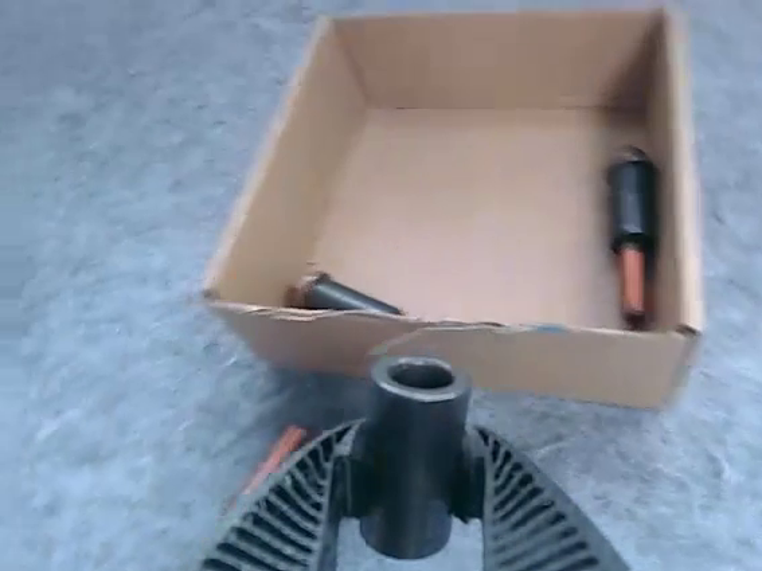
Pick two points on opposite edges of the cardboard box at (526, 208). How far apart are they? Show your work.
True size ≈ 15.2 cm
Opposite edges: (235, 208), (696, 208)
Apparent size = 696 − 235 = 461 px
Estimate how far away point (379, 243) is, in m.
0.26
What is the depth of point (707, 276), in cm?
23.1
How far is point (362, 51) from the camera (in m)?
0.28
